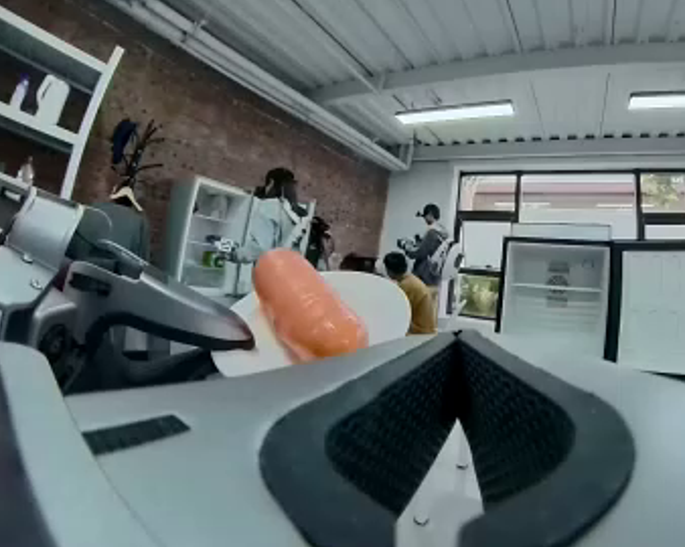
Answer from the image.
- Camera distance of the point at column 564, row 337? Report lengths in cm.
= 103.3
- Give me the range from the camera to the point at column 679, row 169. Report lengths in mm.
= 2082
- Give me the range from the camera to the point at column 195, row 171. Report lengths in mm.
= 2629
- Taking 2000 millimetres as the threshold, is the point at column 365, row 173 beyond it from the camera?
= yes
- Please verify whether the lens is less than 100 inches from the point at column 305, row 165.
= no
